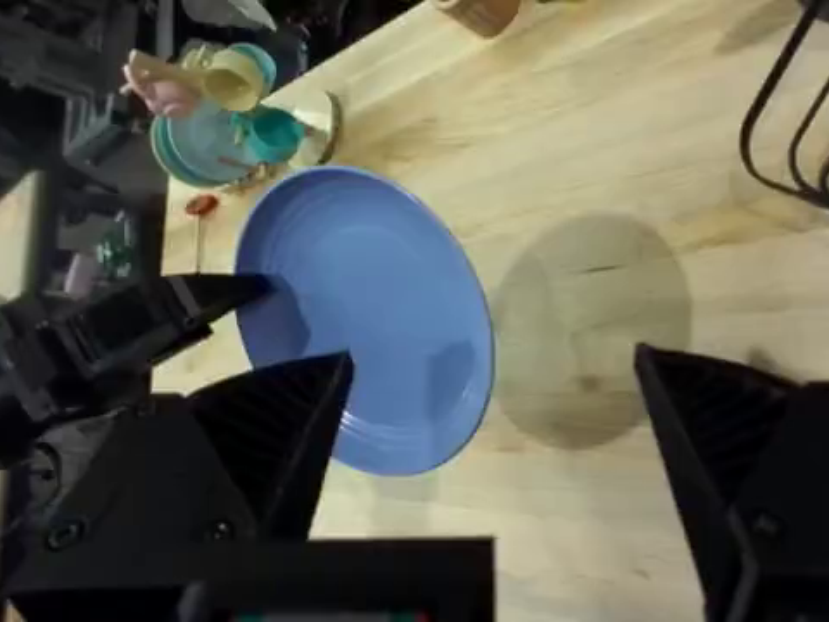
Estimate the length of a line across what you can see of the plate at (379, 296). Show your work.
Real span ~ 16.9 cm
Edge pixels: (264, 198), (470, 435)
Span in pixels = sqrt((470 - 264)**2 + (435 - 198)**2) = 314 px
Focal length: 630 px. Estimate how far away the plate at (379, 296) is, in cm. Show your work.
Depth = focal length * real span / span in pixels = 630 * 16.9 / 314 = 33.9 cm
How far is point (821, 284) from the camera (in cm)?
37.1
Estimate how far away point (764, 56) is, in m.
0.411
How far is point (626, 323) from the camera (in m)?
0.452
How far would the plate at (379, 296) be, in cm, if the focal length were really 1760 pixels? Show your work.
Depth = focal length * real span / span in pixels = 1760 * 16.9 / 314 = 94.7 cm
